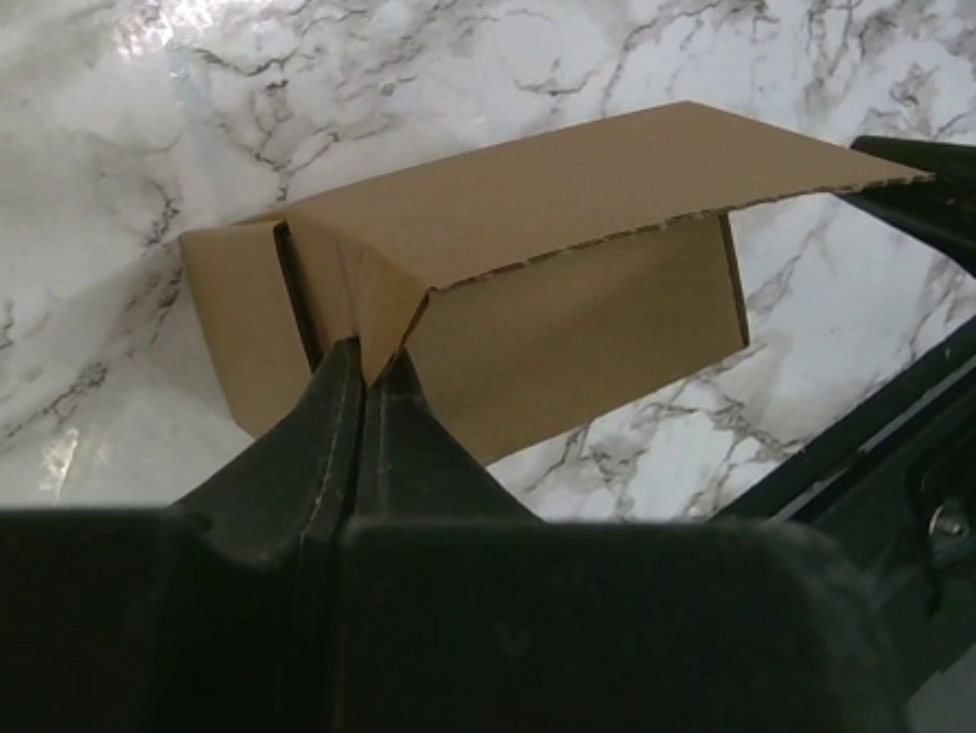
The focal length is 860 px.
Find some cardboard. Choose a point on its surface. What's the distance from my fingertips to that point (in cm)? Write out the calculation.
Where the fingertips would meet: at (371, 363), depth ≈ 14.9 cm
Cardboard: at (589, 287), depth ≈ 18.5 cm
Ahead = object depth − fingertip depth = 18.5 − 14.9 = 3.6 cm
Right of the fingertips ≈ 4.5 cm
Down from the fingertips ≈ -1.2 cm
Distance = √(ahead² + right² + down²) = √(3.6² + 4.5² + (-1.2)²) = 5.9 cm
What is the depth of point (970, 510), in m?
0.425
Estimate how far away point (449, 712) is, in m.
0.029
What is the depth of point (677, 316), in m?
0.197
